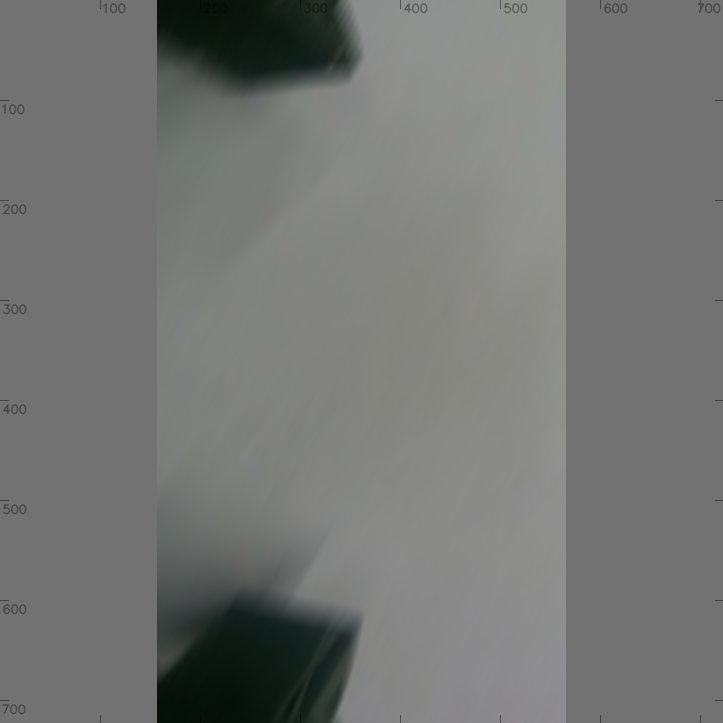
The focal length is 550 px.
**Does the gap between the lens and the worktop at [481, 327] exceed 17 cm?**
no

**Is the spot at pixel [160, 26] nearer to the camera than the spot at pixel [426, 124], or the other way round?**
the spot at pixel [160, 26]

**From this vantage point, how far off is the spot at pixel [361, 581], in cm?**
about 11.8 cm

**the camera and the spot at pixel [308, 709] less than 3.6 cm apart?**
no

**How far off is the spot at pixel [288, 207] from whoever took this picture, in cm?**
about 10.2 cm

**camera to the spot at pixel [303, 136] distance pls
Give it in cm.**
about 10.2 cm

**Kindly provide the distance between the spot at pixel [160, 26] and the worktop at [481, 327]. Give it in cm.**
about 8.8 cm

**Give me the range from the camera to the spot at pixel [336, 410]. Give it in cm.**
about 11.1 cm

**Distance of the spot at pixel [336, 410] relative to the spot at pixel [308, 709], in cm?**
about 5.1 cm

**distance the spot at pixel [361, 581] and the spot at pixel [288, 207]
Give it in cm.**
about 7.7 cm

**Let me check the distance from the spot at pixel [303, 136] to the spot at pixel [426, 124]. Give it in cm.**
about 2.9 cm

